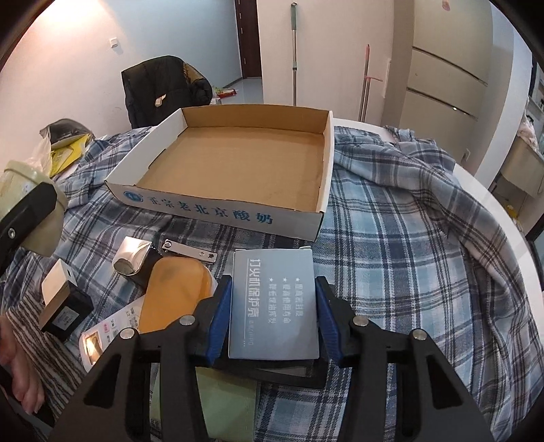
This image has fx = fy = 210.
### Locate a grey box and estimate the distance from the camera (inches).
275,302, 4.1 inches

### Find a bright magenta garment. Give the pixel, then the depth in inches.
There isn't a bright magenta garment in this view.

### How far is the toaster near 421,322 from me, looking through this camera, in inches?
This image doesn't seem to have a toaster in it.

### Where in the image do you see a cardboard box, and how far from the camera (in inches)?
235,166, 9.4 inches

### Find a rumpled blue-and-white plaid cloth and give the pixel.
407,245

